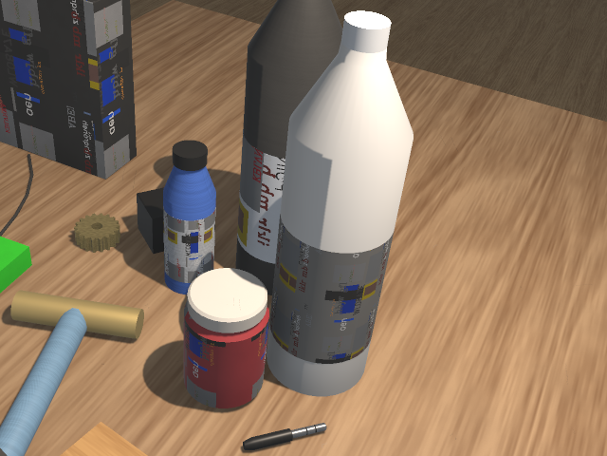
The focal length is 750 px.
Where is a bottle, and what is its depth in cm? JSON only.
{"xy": [188, 217], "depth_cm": 66.0}
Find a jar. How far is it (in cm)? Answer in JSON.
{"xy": [225, 337], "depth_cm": 55.9}
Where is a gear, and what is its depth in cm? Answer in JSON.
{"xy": [97, 233], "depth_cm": 75.0}
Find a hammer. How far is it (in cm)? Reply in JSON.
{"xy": [57, 354], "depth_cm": 60.8}
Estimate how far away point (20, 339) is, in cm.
65.0
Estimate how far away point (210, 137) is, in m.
0.951
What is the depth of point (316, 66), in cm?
58.8
